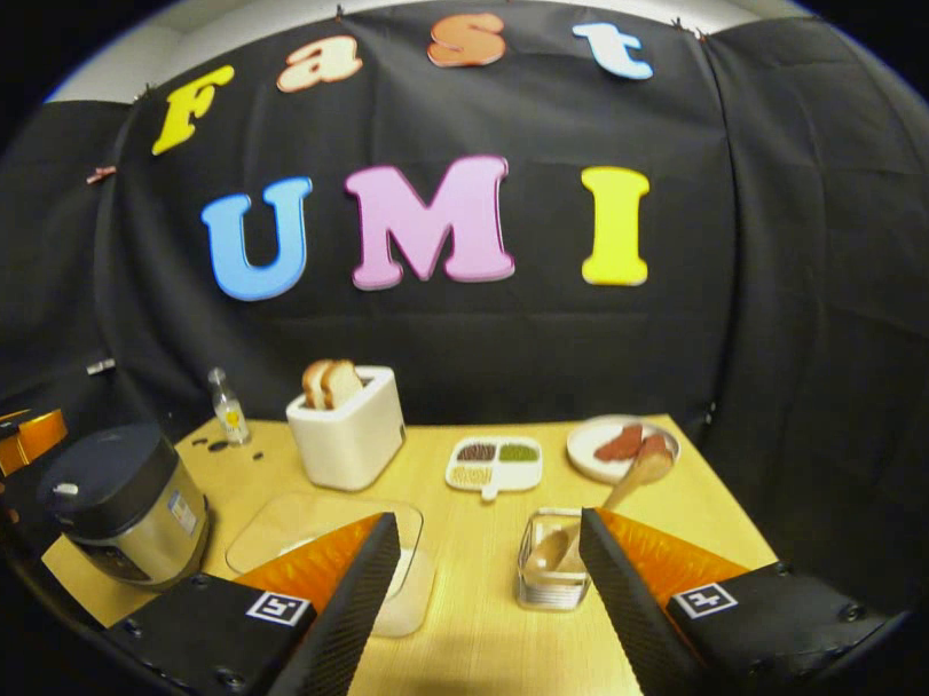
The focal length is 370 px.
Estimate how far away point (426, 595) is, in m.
0.336
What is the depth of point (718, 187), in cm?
72.0
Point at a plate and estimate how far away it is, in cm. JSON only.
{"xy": [603, 451], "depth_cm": 61.3}
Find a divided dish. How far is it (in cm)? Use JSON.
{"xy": [494, 465], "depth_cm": 60.8}
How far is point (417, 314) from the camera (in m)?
0.786
